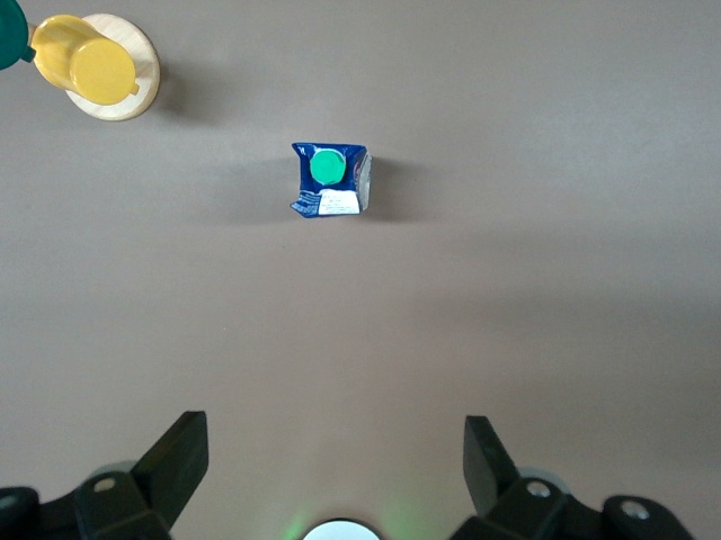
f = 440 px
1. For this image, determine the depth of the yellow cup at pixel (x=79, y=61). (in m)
0.429 metres
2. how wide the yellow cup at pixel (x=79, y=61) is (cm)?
6.9 centimetres
